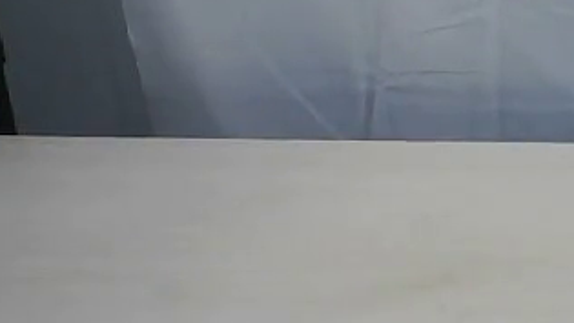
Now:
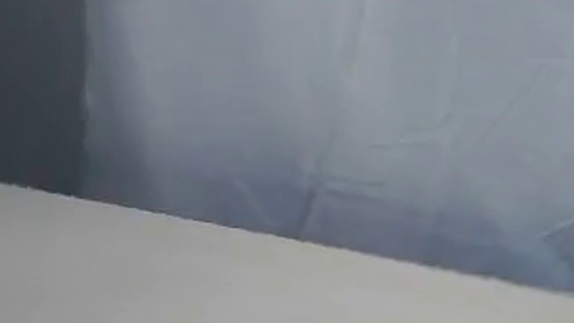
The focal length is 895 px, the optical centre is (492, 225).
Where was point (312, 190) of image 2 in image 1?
[369, 88]
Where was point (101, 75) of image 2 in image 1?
[139, 12]
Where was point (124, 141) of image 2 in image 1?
[178, 74]
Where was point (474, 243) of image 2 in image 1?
[542, 111]
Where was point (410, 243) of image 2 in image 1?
[477, 123]
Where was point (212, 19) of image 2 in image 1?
out of view
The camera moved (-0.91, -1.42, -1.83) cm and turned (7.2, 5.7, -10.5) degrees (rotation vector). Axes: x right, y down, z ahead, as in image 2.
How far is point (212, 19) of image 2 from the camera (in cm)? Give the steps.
Match in image 1: out of view, so can't triangulate
Estimated depth ≈ 70.9 cm
